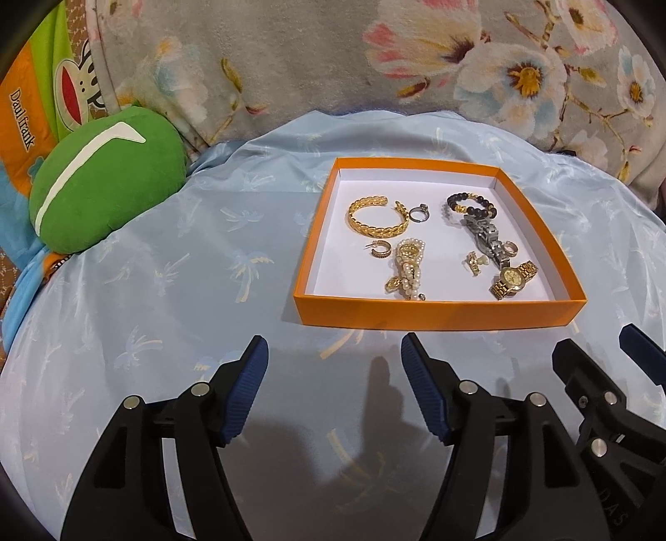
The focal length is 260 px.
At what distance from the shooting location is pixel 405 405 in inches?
4.65

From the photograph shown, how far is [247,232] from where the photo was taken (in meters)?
0.240

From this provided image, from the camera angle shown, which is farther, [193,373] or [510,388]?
[193,373]

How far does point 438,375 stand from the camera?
80 mm

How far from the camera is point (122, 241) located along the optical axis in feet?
0.860

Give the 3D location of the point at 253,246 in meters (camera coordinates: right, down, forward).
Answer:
(-0.073, -0.022, 0.226)

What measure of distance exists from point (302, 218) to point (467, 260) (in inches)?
6.31

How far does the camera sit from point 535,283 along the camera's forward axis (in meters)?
0.165

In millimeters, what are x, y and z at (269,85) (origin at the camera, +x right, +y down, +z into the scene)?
(-102, -294, 322)

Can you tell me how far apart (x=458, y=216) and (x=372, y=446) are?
0.721ft

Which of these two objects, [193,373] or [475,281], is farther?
[475,281]

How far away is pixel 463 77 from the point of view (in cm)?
26.9

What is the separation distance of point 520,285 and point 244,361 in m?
0.189

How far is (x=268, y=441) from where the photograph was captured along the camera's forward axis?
108mm

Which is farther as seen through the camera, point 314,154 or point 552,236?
point 314,154

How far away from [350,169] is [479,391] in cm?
27.1

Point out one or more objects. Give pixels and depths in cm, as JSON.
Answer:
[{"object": "blue cloth", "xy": [167, 291], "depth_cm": 19.2}, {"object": "orange box", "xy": [441, 314], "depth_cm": 13.7}]

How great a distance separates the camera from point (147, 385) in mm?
128
